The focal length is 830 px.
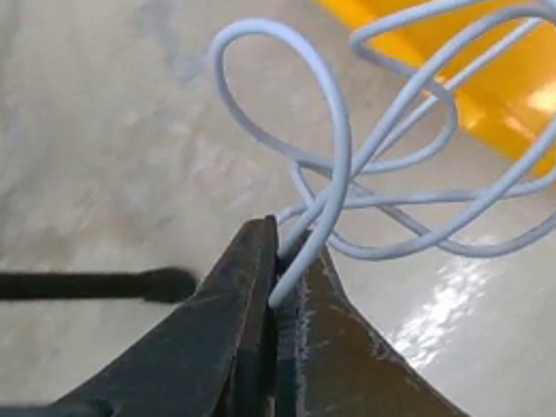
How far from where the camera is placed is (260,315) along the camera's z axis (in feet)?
0.333

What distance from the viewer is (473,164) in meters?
0.366

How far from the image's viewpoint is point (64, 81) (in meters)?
0.469

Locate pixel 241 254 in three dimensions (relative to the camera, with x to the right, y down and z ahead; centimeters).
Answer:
(-0.5, 0.6, 12.4)

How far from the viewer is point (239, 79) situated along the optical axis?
0.419m

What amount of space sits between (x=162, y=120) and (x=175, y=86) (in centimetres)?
1.9

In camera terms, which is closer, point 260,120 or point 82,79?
point 260,120

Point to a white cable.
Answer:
(452, 124)

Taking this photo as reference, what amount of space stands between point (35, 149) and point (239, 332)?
1.336 feet

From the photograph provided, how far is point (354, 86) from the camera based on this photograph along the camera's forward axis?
391 mm

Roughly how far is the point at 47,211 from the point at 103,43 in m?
0.098

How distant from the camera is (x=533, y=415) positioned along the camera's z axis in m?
0.357

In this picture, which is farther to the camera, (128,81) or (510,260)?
(128,81)

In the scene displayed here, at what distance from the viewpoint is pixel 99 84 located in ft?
1.502

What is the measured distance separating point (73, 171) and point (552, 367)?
0.880ft

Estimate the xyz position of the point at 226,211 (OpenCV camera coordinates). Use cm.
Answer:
(-2.5, 0.1, 42.2)

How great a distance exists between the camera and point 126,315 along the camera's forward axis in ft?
1.471
